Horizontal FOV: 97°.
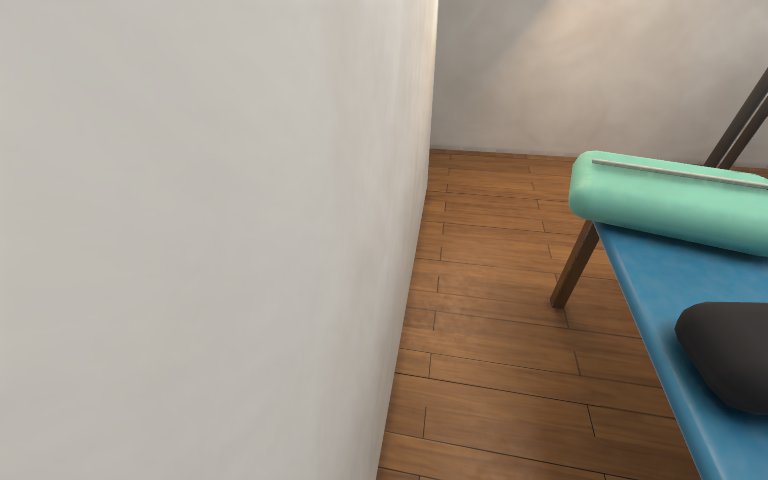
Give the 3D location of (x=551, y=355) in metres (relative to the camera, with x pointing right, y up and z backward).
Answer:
(0.749, -0.517, -1.530)

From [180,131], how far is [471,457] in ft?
4.677

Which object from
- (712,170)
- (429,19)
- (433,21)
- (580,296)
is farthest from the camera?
(580,296)

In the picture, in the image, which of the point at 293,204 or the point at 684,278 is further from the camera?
the point at 684,278

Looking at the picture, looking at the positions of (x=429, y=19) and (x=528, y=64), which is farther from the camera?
(x=528, y=64)

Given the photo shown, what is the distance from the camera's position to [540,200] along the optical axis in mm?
2412

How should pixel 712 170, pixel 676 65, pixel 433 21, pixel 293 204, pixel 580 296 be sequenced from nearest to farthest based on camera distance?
pixel 293 204, pixel 712 170, pixel 433 21, pixel 580 296, pixel 676 65

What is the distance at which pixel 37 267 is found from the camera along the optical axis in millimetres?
116

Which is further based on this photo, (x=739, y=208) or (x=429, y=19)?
(x=429, y=19)

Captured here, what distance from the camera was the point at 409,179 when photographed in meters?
1.285

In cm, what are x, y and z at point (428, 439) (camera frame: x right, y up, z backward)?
(16.8, -75.2, -129.0)

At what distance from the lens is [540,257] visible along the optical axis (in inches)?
78.40

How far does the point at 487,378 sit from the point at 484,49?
87.64 inches

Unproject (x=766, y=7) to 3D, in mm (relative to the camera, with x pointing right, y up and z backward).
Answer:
(2292, 1393, -2051)

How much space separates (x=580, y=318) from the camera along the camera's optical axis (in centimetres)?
167.1

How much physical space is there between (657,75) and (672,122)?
406 millimetres

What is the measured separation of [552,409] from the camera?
4.454ft

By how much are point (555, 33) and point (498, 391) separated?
2.332 metres

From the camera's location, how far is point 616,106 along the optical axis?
100.40 inches

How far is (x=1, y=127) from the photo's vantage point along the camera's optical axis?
10.3cm

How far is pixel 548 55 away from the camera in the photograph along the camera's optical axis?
7.934 ft

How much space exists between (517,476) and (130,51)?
59.05 inches

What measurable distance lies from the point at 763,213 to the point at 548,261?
1077 millimetres
